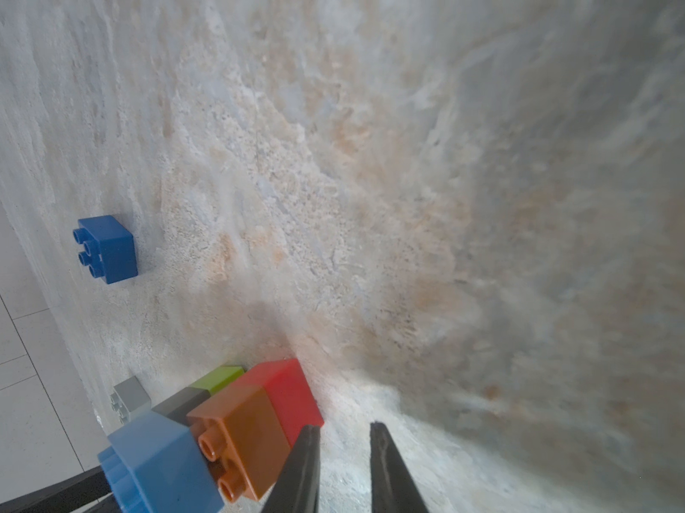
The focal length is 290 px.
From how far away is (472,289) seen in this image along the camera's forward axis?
0.251ft

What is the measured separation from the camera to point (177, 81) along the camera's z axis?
126mm

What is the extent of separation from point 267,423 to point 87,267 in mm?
294

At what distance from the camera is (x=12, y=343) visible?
50.2 centimetres

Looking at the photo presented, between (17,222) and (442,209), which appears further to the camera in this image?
(17,222)

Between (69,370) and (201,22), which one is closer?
(201,22)

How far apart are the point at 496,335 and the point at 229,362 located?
0.483 feet

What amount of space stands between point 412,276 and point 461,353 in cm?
2.5

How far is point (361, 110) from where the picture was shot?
0.082 meters

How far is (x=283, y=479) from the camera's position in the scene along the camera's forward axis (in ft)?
0.217

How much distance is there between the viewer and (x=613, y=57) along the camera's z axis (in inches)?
2.08

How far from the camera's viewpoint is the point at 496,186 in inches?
2.67

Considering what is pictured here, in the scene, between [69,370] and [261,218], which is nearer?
[261,218]

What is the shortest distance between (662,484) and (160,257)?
8.93 inches

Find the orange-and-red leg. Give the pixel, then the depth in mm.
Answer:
[255, 413], 107 mm

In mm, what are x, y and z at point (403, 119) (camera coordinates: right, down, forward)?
(16, -33, 76)

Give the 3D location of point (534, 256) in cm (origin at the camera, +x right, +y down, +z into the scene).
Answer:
(4.4, 0.0, 6.7)

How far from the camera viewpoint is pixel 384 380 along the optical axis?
10.2cm
